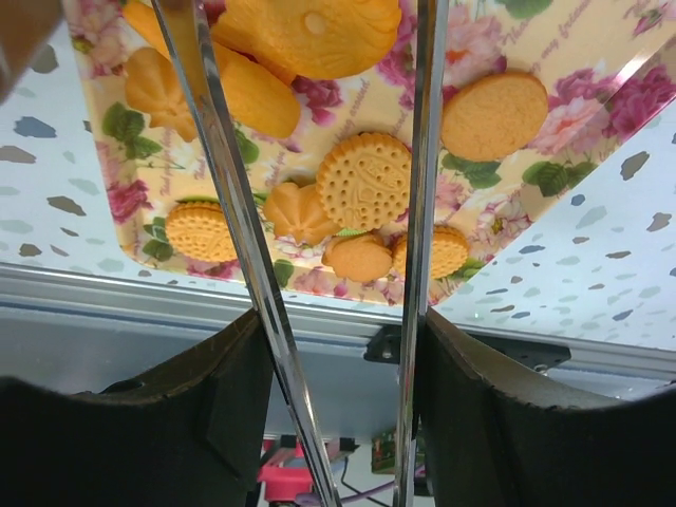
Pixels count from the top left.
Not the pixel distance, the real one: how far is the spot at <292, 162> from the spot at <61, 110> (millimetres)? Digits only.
103

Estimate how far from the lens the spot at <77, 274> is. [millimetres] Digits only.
300

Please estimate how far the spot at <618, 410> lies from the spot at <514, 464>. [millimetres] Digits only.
24

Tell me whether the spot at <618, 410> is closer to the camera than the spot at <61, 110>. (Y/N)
Y

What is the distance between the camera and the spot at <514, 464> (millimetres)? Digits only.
59

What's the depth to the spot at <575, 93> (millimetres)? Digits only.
170

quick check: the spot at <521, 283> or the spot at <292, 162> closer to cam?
spot at <292, 162>

